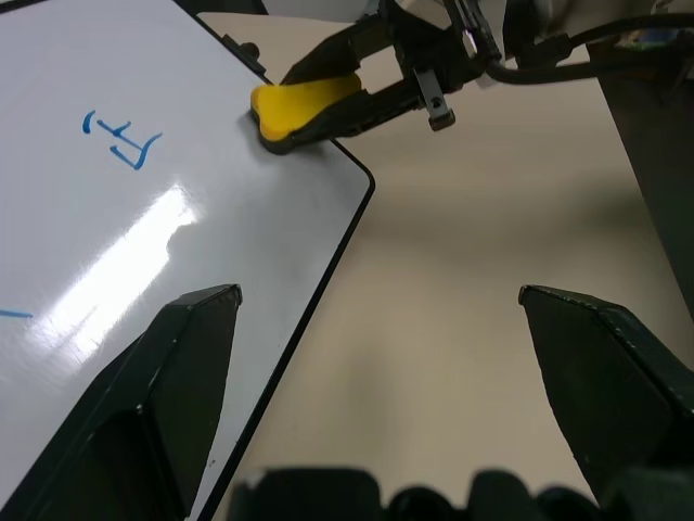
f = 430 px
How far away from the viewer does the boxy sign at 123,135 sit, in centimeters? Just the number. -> 20.8
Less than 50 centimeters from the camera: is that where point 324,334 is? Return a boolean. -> True
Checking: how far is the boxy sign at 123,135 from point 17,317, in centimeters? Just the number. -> 10.2
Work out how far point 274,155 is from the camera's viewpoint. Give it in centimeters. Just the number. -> 26.2
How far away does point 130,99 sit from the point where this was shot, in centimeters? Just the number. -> 22.1
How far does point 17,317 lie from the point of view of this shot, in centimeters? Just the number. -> 14.9
